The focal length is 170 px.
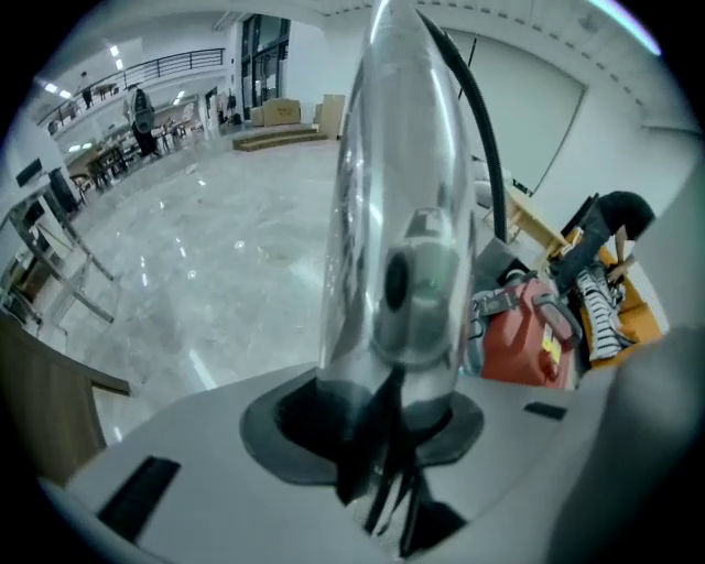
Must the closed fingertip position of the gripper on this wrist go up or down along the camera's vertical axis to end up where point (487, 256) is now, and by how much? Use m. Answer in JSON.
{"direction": "up", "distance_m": 0.131}

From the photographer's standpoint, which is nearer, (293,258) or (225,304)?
(225,304)

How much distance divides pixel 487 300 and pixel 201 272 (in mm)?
1081

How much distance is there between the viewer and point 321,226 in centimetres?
95.1

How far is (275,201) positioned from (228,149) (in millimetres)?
2547

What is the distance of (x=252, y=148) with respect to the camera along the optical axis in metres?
1.978

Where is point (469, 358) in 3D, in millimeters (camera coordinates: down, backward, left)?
(151, -270, -222)

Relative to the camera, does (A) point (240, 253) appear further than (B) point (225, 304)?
Yes

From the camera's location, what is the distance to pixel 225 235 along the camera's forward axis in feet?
2.643

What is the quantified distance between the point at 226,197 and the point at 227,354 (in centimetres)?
124.7

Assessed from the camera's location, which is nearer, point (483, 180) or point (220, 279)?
point (220, 279)

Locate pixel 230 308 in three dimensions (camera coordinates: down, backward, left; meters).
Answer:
(0.110, -0.567, 0.495)

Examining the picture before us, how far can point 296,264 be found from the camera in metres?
0.752

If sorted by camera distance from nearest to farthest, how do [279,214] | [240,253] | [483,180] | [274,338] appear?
1. [274,338]
2. [240,253]
3. [279,214]
4. [483,180]

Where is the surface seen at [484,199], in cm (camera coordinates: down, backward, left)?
(-102.9, -167.1, -161.7)

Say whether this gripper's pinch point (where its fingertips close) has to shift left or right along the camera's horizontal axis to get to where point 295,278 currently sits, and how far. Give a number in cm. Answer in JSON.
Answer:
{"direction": "left", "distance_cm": 27.0}

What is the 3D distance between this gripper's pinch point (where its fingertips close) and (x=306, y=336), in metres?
0.508

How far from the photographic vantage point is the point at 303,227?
36.44 inches

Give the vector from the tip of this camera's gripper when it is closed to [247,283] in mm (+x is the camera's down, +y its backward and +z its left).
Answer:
(-43, -538, 477)

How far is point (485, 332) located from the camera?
272 millimetres

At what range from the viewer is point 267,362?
0.482m

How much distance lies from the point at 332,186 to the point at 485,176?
205.0cm

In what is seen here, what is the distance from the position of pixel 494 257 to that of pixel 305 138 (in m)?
3.726

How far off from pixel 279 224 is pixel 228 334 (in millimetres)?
674

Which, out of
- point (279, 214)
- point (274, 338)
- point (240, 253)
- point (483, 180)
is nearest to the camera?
point (274, 338)

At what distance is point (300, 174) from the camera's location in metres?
1.435

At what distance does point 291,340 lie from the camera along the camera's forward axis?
0.543m
